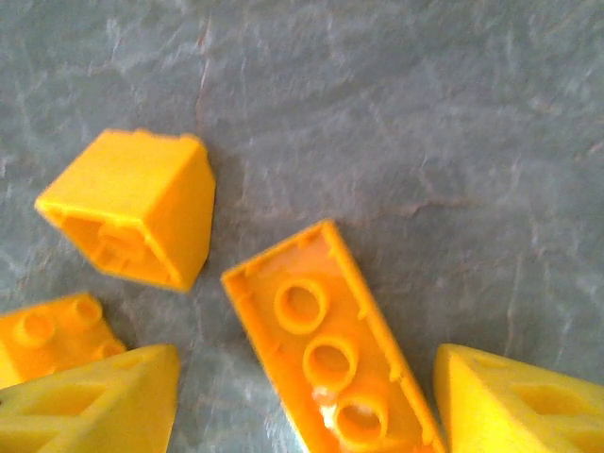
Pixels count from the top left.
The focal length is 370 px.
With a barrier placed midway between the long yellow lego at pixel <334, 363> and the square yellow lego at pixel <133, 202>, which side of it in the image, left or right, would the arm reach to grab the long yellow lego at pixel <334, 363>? Right.
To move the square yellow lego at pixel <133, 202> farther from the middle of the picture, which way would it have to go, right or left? Left.
